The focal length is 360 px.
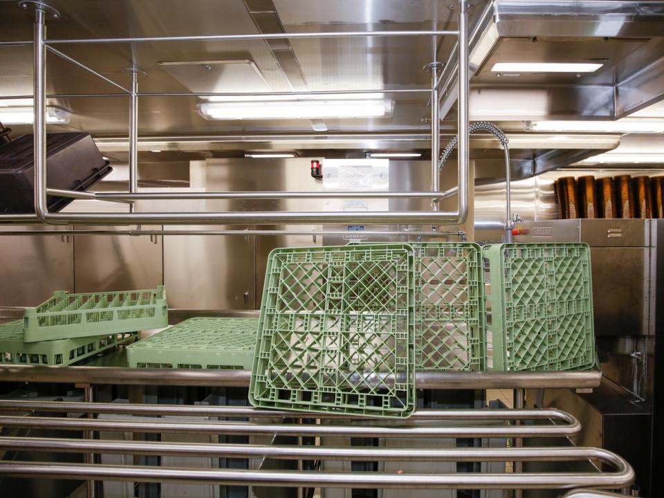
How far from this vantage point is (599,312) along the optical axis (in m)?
1.74

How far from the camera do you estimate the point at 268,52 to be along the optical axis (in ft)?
4.82

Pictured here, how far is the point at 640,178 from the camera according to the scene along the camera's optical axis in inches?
122

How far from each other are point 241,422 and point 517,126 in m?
2.53

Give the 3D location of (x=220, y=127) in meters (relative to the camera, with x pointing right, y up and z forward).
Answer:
(-0.84, 0.92, 2.74)

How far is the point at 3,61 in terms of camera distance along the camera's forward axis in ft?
5.12

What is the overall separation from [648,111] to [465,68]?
5.44 ft

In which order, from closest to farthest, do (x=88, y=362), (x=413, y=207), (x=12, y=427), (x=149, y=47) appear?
(x=12, y=427) < (x=88, y=362) < (x=149, y=47) < (x=413, y=207)

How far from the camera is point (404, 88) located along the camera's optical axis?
1.90 m

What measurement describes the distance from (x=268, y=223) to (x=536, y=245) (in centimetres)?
70

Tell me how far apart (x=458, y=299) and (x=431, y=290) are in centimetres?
9

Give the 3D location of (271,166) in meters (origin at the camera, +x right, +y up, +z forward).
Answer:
(-0.57, 0.78, 3.44)

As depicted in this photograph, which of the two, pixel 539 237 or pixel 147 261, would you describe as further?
pixel 147 261

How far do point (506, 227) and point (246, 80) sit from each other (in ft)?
4.73

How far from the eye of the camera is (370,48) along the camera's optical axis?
1.42 metres

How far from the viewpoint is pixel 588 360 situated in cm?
98

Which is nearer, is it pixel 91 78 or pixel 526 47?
pixel 526 47

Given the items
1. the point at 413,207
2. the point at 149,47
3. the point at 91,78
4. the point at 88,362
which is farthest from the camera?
the point at 413,207

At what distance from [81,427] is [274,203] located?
274 cm

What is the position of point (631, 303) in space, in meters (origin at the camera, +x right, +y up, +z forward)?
(1.44, -0.26, 1.74)

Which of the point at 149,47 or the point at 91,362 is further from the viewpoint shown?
the point at 149,47

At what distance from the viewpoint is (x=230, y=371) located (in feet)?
2.88

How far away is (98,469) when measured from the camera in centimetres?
63
